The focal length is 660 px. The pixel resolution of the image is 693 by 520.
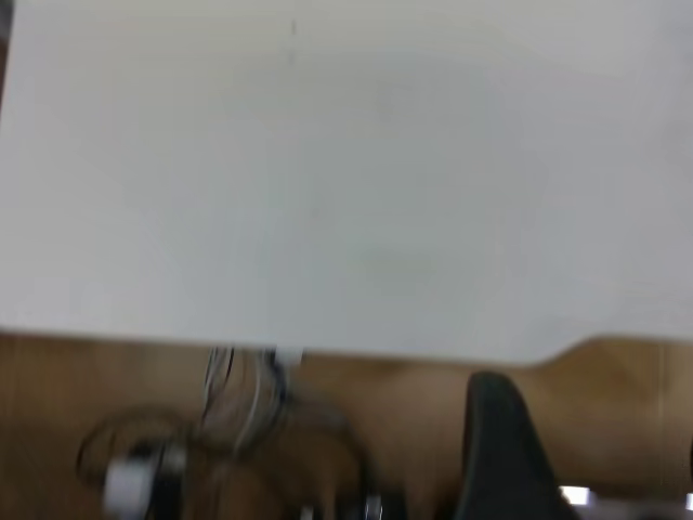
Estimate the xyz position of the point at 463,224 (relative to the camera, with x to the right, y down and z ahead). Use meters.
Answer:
(0.078, -0.031, 0.469)

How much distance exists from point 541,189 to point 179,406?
0.755m

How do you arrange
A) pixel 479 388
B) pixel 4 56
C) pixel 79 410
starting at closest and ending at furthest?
pixel 479 388, pixel 4 56, pixel 79 410

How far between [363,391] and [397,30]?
657mm

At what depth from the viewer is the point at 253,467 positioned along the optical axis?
3.389 ft

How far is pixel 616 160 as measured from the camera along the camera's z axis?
47.0 centimetres

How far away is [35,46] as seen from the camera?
19.91 inches

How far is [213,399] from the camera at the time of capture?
41.12 inches

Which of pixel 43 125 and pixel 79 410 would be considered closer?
pixel 43 125

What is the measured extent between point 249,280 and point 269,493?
0.654 meters

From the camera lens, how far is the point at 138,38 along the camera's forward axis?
0.502m

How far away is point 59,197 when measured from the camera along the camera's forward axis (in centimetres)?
48.7

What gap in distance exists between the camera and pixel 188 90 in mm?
494

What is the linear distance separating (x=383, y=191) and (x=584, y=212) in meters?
0.140

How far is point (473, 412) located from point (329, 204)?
0.377m

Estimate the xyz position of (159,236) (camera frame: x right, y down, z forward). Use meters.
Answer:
(-0.140, -0.023, 0.479)

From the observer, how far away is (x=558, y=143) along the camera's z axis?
0.474 m

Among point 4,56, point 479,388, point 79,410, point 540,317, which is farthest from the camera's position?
point 79,410

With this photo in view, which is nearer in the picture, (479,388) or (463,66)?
(479,388)

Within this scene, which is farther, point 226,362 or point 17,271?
point 226,362

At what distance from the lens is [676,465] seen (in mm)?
1082

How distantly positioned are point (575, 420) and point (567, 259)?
71.5 cm

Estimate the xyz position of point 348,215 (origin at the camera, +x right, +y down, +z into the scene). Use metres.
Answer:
(-0.004, -0.038, 0.474)
